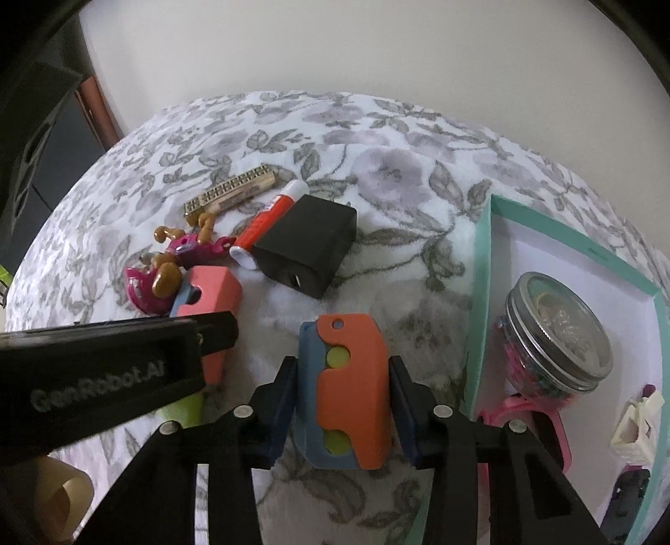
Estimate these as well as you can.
Out of the tray near column 481, row 293 and the surface at column 502, row 437, which one is the farther away?
The tray near column 481, row 293
From this vantage point, how far off is the surface at column 479, row 328?
About 4 inches
Please tell me whether the surface at column 230, row 368 or the surface at column 387, row 198 is farther from the camera.
The surface at column 387, row 198
What is the depth value of the surface at column 408, row 149?
About 8 inches
From where this photo was taken, how far away is the surface at column 159, row 180?
About 9 inches
